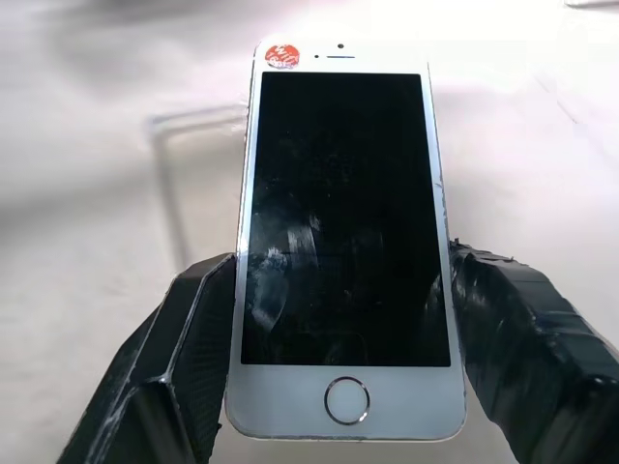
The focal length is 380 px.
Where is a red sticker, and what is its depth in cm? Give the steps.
Position in the image: (282, 57)
Opposite edges: (265, 56), (299, 56)
Size in pixels = 299 - 265 = 34 px
Actual size ≈ 1.1 cm
Distance = focal length × actual size / size in pixels = 380 × 1.1 / 34 = 12.3 cm
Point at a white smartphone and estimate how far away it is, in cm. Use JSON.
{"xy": [342, 355], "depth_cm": 8.6}
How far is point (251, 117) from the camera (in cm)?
11.3
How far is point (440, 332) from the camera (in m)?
0.088
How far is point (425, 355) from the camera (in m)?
0.086
